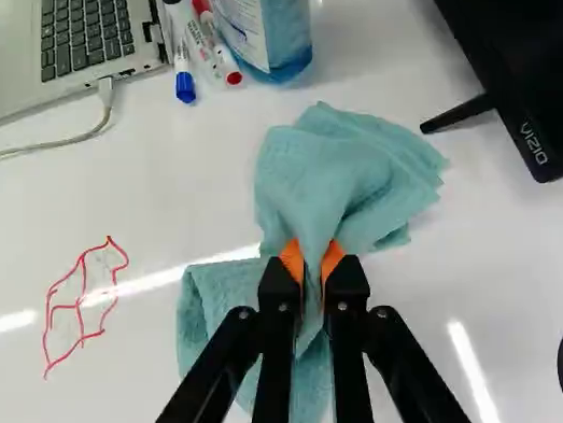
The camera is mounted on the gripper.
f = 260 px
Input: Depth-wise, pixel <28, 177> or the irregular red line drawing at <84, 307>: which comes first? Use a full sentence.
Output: Between pixel <28, 177> and the irregular red line drawing at <84, 307>, the one closer to the camera is the irregular red line drawing at <84, 307>.
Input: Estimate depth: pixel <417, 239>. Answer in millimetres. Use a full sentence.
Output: From the viewpoint of this photo, pixel <417, 239> is 212 mm away.
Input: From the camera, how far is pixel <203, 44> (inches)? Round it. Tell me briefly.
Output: Pixel <203, 44> sits 9 in from the camera.
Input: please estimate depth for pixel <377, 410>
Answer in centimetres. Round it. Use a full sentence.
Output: Relative to the camera, pixel <377, 410> sits at a depth of 19 cm.
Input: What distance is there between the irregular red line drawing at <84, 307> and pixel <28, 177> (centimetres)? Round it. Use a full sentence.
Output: The actual distance between the irregular red line drawing at <84, 307> and pixel <28, 177> is close to 15 cm.
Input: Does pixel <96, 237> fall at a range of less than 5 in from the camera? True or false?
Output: false
